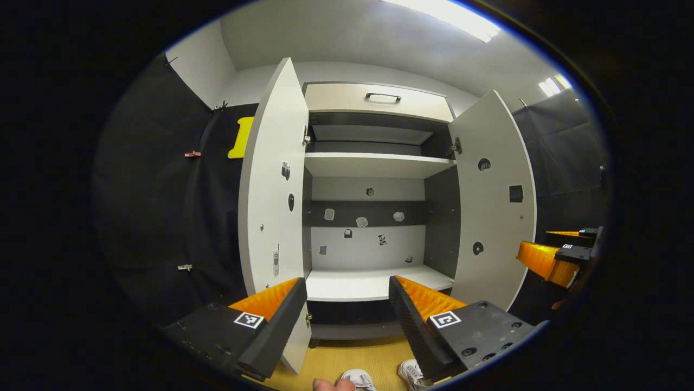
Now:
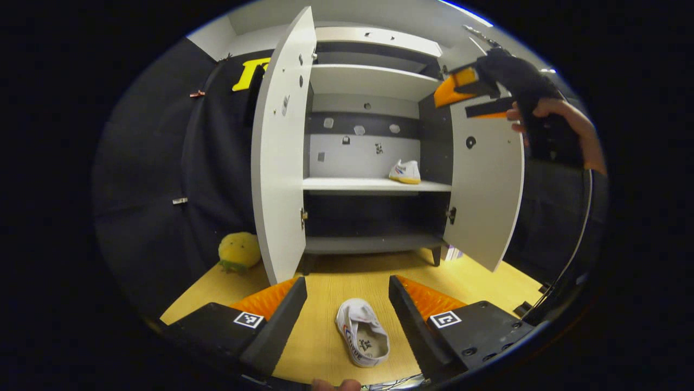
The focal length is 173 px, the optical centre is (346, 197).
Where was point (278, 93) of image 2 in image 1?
[263, 256]
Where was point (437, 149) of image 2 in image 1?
[443, 238]
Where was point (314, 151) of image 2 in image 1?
[316, 244]
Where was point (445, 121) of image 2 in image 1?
[452, 210]
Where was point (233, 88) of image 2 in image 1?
[229, 154]
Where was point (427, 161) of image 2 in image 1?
[432, 249]
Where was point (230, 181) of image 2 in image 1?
[232, 256]
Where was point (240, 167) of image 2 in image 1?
hidden
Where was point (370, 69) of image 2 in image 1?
[371, 158]
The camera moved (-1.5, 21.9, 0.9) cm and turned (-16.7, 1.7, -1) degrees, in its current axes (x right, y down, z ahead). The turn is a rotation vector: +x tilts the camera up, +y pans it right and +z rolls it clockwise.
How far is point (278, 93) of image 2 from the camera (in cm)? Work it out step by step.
Match in image 1: (263, 256)
Lens distortion: too large to triangulate
Estimated depth: about 21.7 cm
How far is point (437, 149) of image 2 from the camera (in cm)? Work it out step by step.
Match in image 1: (443, 238)
Lens distortion: too large to triangulate
Estimated depth: about 58.3 cm
